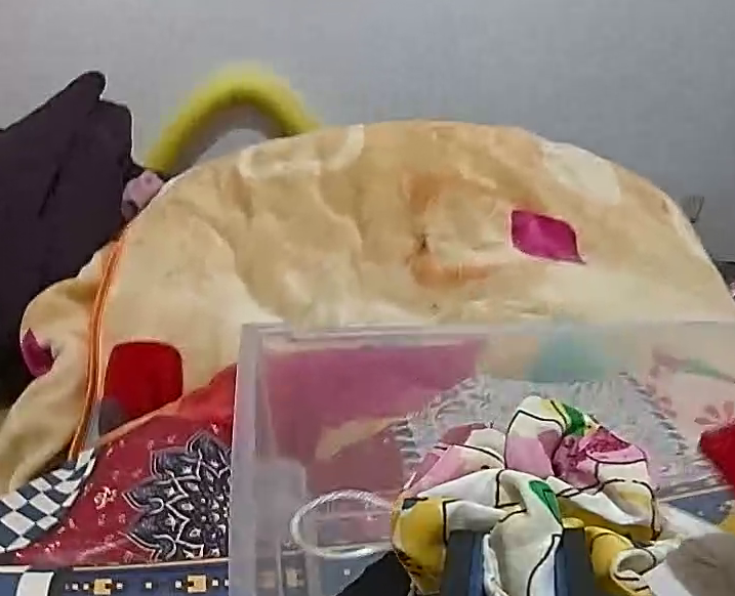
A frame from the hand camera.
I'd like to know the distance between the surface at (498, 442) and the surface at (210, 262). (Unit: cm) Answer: 54.0 cm
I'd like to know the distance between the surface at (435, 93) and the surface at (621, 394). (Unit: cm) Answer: 135.2 cm
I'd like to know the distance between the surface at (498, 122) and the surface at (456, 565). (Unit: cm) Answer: 153.1 cm
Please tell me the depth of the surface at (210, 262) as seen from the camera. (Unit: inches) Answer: 24.8 in
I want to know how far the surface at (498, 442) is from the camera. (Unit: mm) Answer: 130 mm
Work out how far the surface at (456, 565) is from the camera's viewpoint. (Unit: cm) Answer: 10.1 cm
